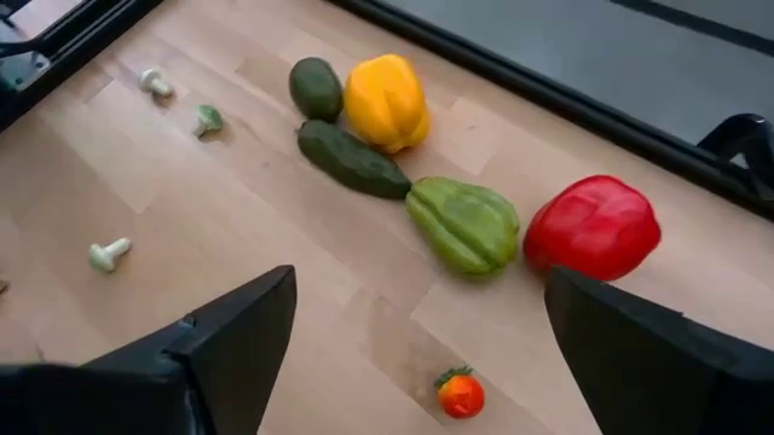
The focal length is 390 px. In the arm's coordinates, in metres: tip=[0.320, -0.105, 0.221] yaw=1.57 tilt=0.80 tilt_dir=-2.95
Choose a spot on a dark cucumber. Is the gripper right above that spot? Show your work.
Dark cucumber: at (352, 157)
Spot straight below the gripper: (454, 356)
Error right in the image ~ -0.080 m
Error up in the image ~ 0.174 m
Image right, in the arm's axes = (cos(yaw), sin(yaw)) = (cos(1.57), sin(1.57)) = (0.001, 1.000)
Image up, in the arm's axes = (-sin(yaw), cos(yaw)) = (-1.000, 0.001)
Move = error right * image right + error up * image up = -0.080 * (0.001, 1.000) + 0.174 * (-1.000, 0.001) = (-0.174, -0.080) m
Goal = tip + move = (0.320, -0.105) + (-0.174, -0.080) = (0.146, -0.185) m
Distance to move = sqrt((-0.174)**2 + (-0.080)**2) = 0.192 m
Lined up (within 0.02 m)? 0.192 >= 0.02, so no
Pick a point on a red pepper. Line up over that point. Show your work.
Red pepper: at (591, 227)
Spot straight below the gripper: (454, 356)
Error right in the image ~ 0.103 m
Error up in the image ~ 0.079 m
Image right, in the arm's axes = (cos(yaw), sin(yaw)) = (cos(1.57), sin(1.57)) = (0.001, 1.000)
Image up, in the arm's axes = (-sin(yaw), cos(yaw)) = (-1.000, 0.001)
Move = error right * image right + error up * image up = 0.103 * (0.001, 1.000) + 0.079 * (-1.000, 0.001) = (-0.079, 0.103) m
Goal = tip + move = (0.320, -0.105) + (-0.079, 0.103) = (0.241, -0.002) m
Distance to move = sqrt((-0.079)**2 + 0.103**2) = 0.130 m
Lined up before moving (within 0.02 m)? 0.130 >= 0.02, so no
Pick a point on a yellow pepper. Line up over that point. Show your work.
Yellow pepper: at (386, 102)
Spot straight below the gripper: (454, 356)
Error right in the image ~ -0.042 m
Error up in the image ~ 0.204 m
Image right, in the arm's axes = (cos(yaw), sin(yaw)) = (cos(1.57), sin(1.57)) = (0.001, 1.000)
Image up, in the arm's axes = (-sin(yaw), cos(yaw)) = (-1.000, 0.001)
Move = error right * image right + error up * image up = -0.042 * (0.001, 1.000) + 0.204 * (-1.000, 0.001) = (-0.204, -0.042) m
Goal = tip + move = (0.320, -0.105) + (-0.204, -0.042) = (0.116, -0.147) m
Distance to move = sqrt((-0.204)**2 + (-0.042)**2) = 0.208 m
Lined up before moving (within 0.02 m)? 0.208 >= 0.02, so no
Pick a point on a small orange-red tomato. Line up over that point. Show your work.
Small orange-red tomato: at (460, 395)
Spot straight below the gripper: (454, 356)
Error right in the image ~ 0.003 m
Error up in the image ~ -0.029 m
Image right, in the arm's axes = (cos(yaw), sin(yaw)) = (cos(1.57), sin(1.57)) = (0.001, 1.000)
Image up, in the arm's axes = (-sin(yaw), cos(yaw)) = (-1.000, 0.001)
Move = error right * image right + error up * image up = 0.003 * (0.001, 1.000) + (-0.029) * (-1.000, 0.001) = (0.029, 0.003) m
Goal = tip + move = (0.320, -0.105) + (0.029, 0.003) = (0.349, -0.102) m
Distance to move = sqrt(0.029**2 + 0.003**2) = 0.029 m
Lined up before moving (within 0.02 m)? 0.029 >= 0.02, so no
